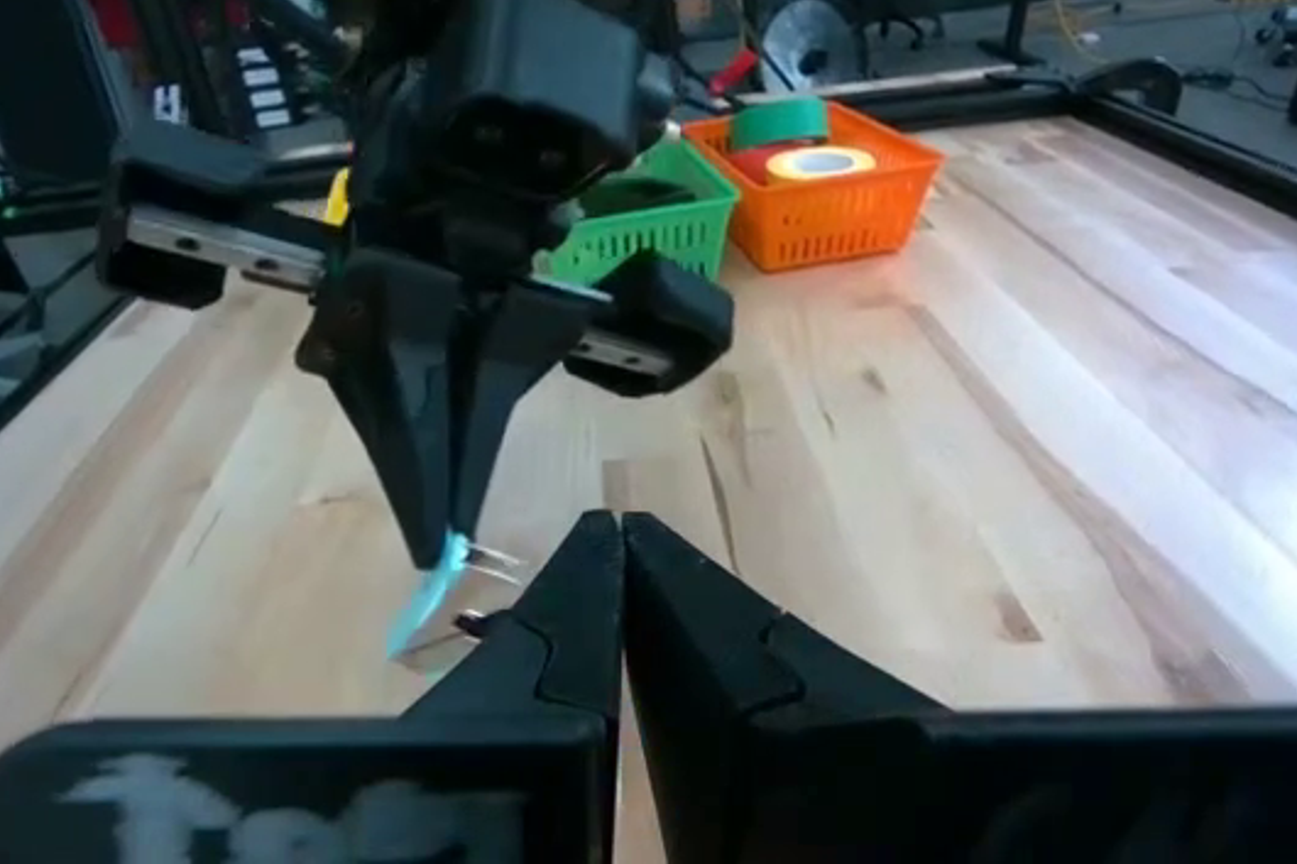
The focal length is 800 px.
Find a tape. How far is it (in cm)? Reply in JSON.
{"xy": [794, 118], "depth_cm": 49.3}
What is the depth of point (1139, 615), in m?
0.242
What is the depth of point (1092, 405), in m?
0.328
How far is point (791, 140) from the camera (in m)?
0.494
